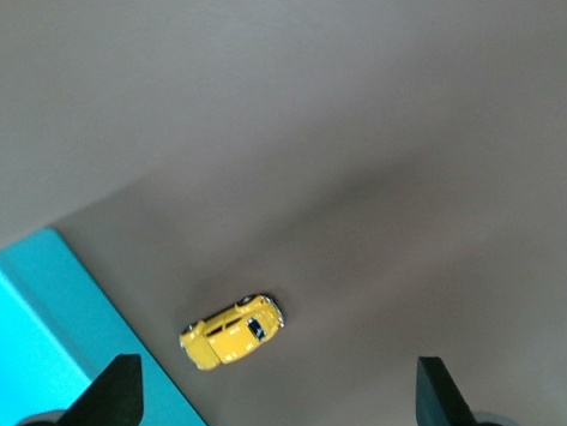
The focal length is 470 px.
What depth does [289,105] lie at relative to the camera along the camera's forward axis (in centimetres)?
42.6

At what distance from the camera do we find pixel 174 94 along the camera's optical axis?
0.428 meters

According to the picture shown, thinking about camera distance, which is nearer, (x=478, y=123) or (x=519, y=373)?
(x=478, y=123)

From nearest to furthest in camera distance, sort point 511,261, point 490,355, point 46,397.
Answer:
point 511,261 < point 490,355 < point 46,397

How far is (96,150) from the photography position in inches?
17.65

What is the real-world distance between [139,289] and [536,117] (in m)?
0.429

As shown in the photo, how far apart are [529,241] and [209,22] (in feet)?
1.235

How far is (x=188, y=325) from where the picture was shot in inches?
19.83

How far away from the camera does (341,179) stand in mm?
447

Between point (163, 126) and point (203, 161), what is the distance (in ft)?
0.159

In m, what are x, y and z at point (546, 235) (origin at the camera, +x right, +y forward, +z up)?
(0.266, 0.456, -0.023)

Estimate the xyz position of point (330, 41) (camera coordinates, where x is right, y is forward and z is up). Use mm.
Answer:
(42, 407, 154)

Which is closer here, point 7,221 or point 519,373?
point 7,221

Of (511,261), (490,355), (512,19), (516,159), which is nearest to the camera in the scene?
(512,19)

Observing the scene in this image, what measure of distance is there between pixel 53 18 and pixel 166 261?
0.246 m

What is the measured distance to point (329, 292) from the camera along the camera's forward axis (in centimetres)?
48.6

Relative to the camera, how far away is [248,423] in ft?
1.776

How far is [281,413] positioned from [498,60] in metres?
0.435

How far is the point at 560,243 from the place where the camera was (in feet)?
1.502

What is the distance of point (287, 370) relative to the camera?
518 mm

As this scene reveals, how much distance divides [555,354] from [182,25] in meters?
0.512

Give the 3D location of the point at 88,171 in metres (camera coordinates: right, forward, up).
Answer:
(-0.187, 0.455, 0.041)

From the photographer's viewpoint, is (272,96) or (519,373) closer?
(272,96)
